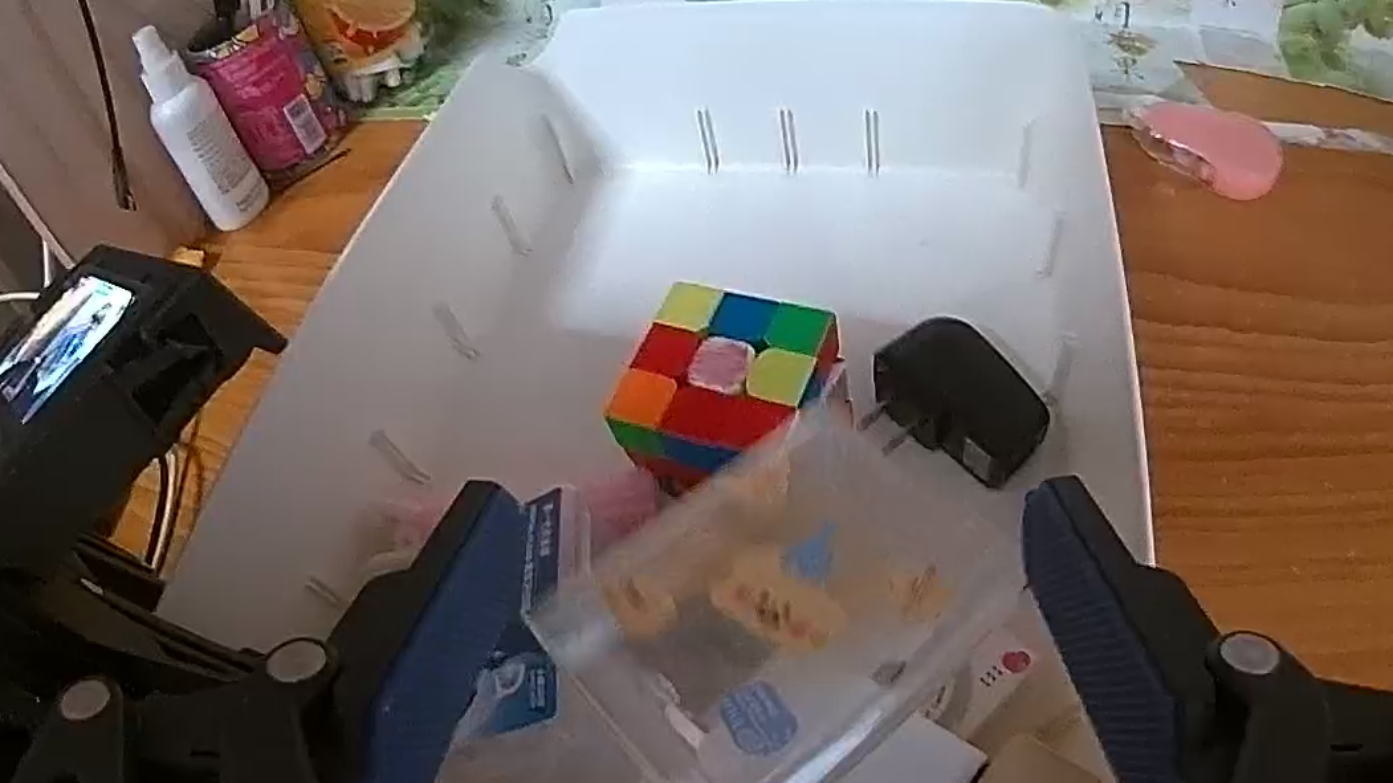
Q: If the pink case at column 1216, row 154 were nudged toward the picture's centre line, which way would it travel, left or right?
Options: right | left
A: left
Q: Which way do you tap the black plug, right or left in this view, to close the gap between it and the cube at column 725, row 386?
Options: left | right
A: left
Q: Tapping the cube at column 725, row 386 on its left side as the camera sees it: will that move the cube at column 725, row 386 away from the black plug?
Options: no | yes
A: no
